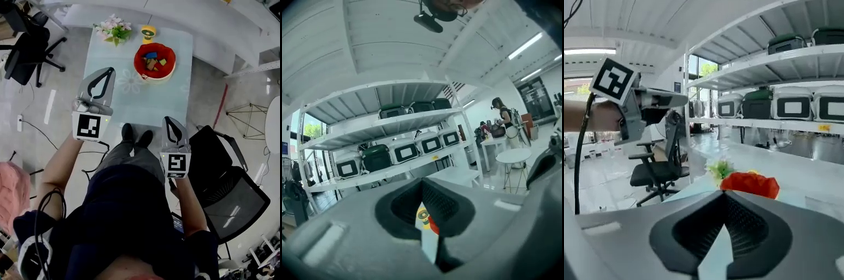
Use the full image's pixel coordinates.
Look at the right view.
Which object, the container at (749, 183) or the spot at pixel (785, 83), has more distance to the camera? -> The spot at pixel (785, 83), it's more distant.
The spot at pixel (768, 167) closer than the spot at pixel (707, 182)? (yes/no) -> no
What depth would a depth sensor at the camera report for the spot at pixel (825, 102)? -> Roughly 457 mm from the viewpoint.
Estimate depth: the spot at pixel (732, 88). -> Estimated at 1493 mm.
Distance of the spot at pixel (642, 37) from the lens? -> 1913 mm or so.
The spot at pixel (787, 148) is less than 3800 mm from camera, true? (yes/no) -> yes
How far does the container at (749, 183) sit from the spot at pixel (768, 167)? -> Looks like 556 mm.
